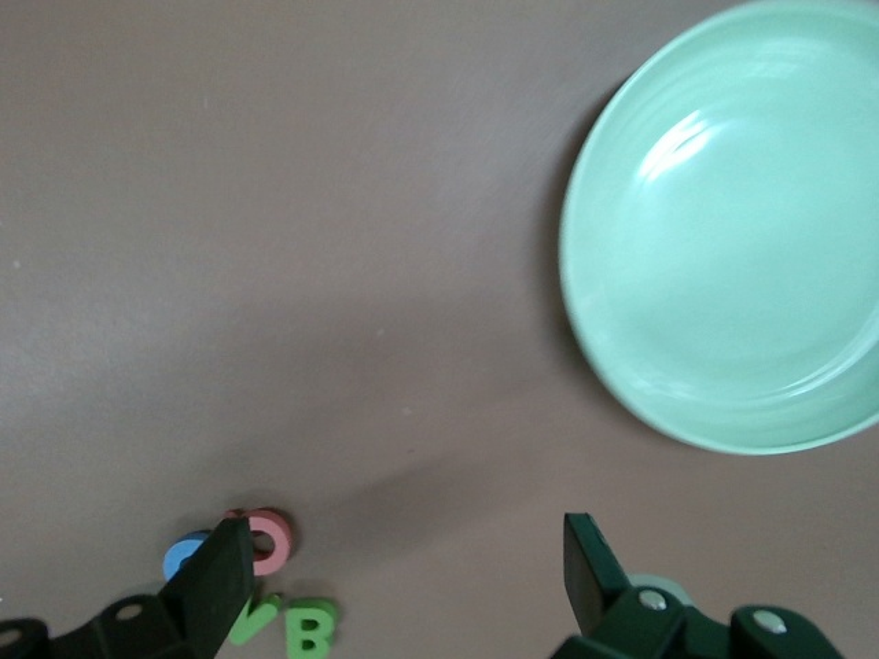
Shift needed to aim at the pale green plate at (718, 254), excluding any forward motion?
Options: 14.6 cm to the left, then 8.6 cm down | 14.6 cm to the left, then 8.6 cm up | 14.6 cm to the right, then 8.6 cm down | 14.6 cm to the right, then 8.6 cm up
14.6 cm to the right, then 8.6 cm up
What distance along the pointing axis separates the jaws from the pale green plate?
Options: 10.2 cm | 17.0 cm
10.2 cm
